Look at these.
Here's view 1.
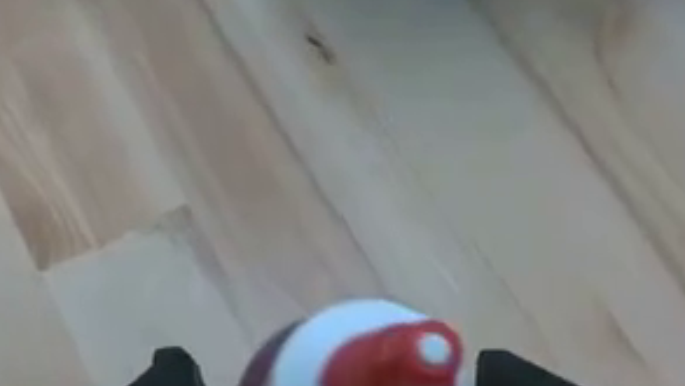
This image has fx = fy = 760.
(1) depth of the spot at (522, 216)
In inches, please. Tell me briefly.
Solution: The depth of the spot at (522, 216) is 8.8 inches.
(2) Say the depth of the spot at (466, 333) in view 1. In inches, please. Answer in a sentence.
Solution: The spot at (466, 333) in view 1 is at a depth of 8.1 inches.
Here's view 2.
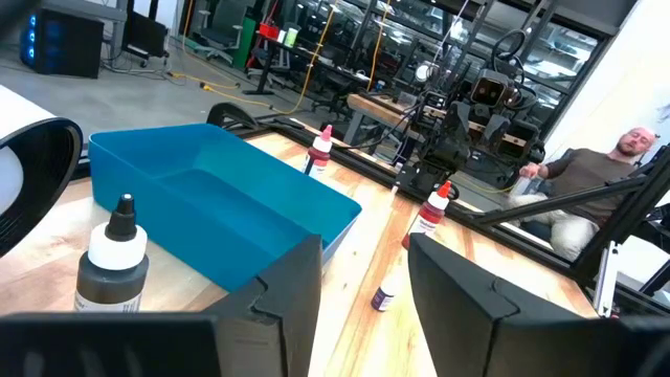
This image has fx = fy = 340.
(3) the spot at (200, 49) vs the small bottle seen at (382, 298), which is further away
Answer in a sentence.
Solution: Of the spot at (200, 49) and the small bottle seen at (382, 298), the more remote from the camera is the spot at (200, 49).
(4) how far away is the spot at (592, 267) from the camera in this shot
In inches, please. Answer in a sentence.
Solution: The estimated depth of the spot at (592, 267) from the camera is 26.6 inches.
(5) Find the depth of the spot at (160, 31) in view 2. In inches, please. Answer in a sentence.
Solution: The spot at (160, 31) in view 2 lies at roughly 133.2 inches from the camera.
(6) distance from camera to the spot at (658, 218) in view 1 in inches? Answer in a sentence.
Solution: The z-distance from the camera to the spot at (658, 218) in view 1 is 9.1 inches.
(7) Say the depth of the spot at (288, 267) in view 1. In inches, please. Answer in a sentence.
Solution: From the lens, the spot at (288, 267) in view 1 is about 8.0 inches away.
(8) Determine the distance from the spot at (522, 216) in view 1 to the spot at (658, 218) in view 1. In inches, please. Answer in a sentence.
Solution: The straight-line distance between the spot at (522, 216) in view 1 and the spot at (658, 218) in view 1 is 1.6 inches.
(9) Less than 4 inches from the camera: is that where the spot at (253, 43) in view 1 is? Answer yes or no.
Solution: No
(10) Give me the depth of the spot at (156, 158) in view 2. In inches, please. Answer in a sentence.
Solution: The estimated depth of the spot at (156, 158) in view 2 from the camera is 16.3 inches.
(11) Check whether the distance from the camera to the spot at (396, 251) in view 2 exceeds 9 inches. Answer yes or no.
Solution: Yes
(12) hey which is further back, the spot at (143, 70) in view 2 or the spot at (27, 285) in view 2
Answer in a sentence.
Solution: Of the spot at (143, 70) in view 2 and the spot at (27, 285) in view 2, the one farther from the camera is the spot at (143, 70) in view 2.
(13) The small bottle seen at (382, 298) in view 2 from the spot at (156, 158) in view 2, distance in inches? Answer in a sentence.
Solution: The real-world distance between the small bottle seen at (382, 298) in view 2 and the spot at (156, 158) in view 2 is approximately 12.5 inches.
